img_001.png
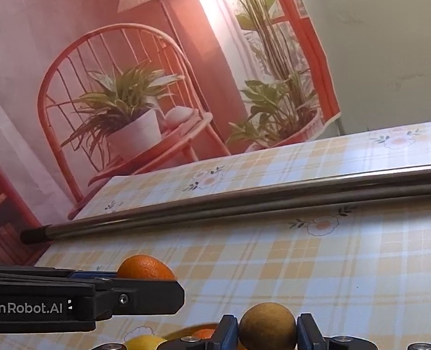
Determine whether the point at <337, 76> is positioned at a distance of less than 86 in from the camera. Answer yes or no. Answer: yes
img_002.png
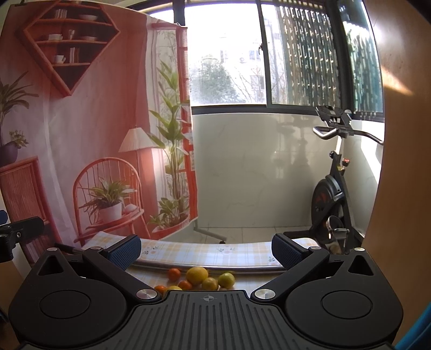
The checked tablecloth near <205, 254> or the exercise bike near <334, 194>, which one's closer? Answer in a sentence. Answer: I'd say the checked tablecloth.
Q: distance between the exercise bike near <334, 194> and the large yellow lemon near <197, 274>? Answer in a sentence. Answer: I'd say 40.8 in.
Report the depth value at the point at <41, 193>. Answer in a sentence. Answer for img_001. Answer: I'd estimate 30.7 in.
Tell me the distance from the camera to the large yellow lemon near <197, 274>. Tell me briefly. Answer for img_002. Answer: 20.5 in from the camera.
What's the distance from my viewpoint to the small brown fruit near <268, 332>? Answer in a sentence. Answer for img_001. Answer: The depth is 4.8 in.
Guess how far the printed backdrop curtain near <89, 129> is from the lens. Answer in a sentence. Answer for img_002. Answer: The camera is 31.4 in from the printed backdrop curtain near <89, 129>.
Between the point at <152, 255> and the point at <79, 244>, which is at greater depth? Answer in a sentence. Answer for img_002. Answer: The point at <79, 244> is the more distant one.
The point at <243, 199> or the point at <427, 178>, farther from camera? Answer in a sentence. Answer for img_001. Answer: That's the point at <243, 199>.
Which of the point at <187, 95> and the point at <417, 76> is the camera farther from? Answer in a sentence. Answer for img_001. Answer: My answer is the point at <417, 76>.
